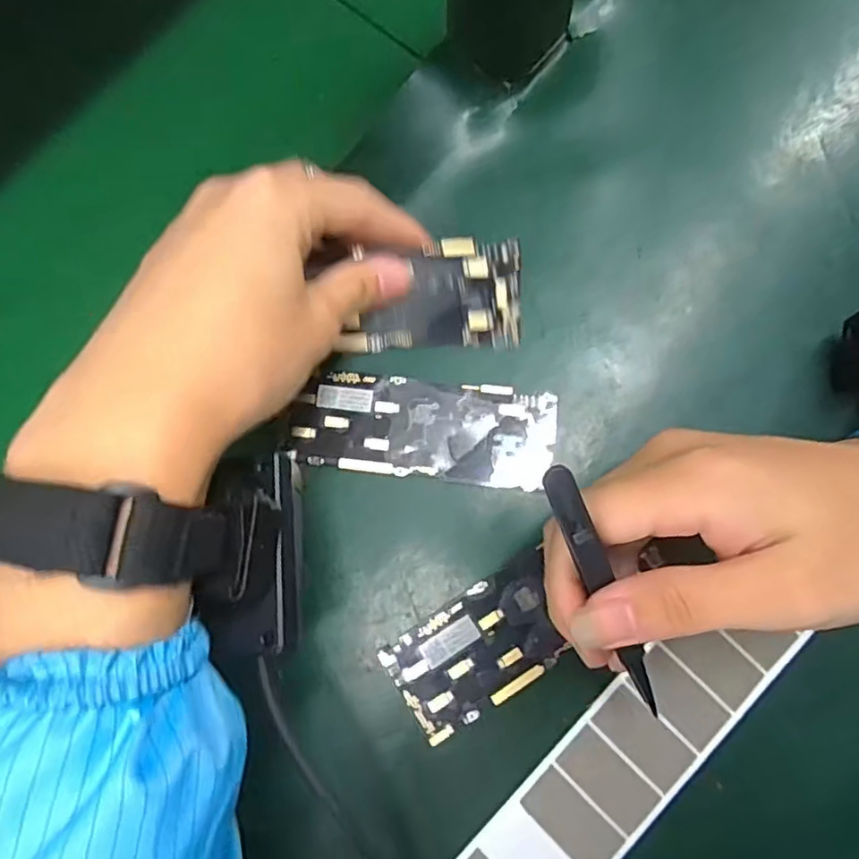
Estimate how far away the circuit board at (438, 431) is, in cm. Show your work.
Endpoints: (290, 412), (555, 444)
Actual size: about 12.0 cm
Size in the image = sqrt((555 - 290)^2 + (444 - 412)^2) = 267 px
Focal length: about 620 px
Depth = focal length * actual size / size in the image = 620 * 12.0 / 267 = 27.9 cm
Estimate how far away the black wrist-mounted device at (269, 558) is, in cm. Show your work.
Endpoints: (248, 458), (248, 657)
Actual size: about 6.8 cm
Size in the image = 657 - 458 = 199 px
Depth = focal length * actual size / size in the image = 620 * 6.8 / 199 = 21.2 cm
